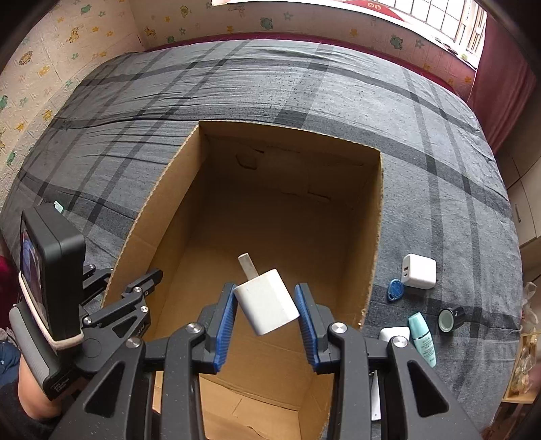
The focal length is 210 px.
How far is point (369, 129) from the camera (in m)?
0.351
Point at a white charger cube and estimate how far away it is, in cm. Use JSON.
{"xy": [418, 271], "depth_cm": 22.4}
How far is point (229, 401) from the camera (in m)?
0.174
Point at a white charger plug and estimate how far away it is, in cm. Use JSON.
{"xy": [267, 301], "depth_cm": 10.1}
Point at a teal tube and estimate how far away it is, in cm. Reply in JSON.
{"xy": [423, 338], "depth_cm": 19.1}
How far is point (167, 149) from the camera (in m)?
0.363
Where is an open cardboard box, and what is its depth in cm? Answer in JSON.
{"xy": [375, 237], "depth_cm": 15.4}
